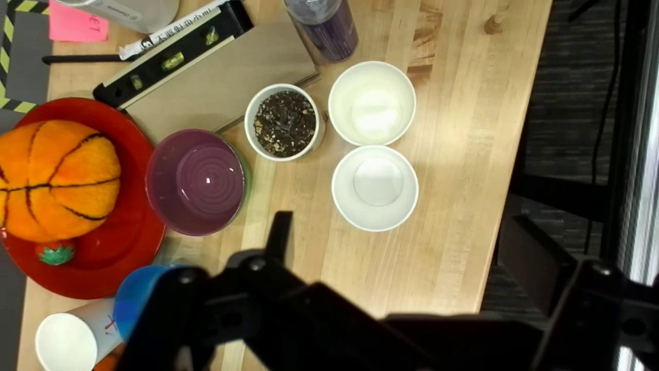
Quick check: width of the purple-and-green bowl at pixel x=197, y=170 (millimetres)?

About 118 mm.

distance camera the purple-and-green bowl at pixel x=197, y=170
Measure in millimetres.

About 455 mm.

